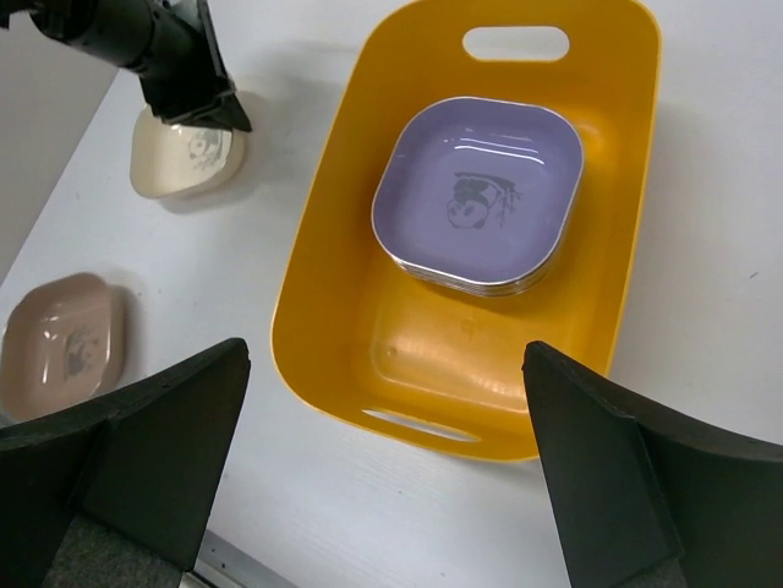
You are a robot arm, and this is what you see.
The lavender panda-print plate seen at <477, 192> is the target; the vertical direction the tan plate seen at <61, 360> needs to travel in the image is up.
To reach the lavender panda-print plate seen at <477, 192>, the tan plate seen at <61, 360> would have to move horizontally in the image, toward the right.
